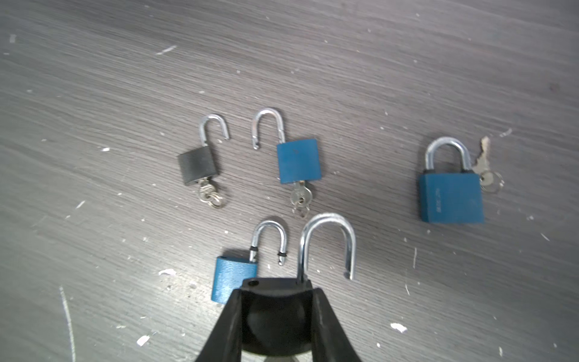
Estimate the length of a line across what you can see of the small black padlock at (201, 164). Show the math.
Physical span: about 7.6 cm
Opposite edges: (199, 197), (206, 116)
Span in the image = sqrt((206 - 199)^2 + (197 - 116)^2) = 81 px
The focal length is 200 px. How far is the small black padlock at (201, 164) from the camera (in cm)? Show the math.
Distance from the camera = focal length * physical span / span in the image = 200 * 7.6 / 81 = 18.8 cm
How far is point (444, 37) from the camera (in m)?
0.200
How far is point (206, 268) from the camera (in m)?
0.190
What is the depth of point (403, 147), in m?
0.190
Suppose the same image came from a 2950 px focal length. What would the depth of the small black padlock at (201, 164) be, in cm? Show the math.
Distance from the camera = focal length * physical span / span in the image = 2950 * 7.6 / 81 = 276.8 cm
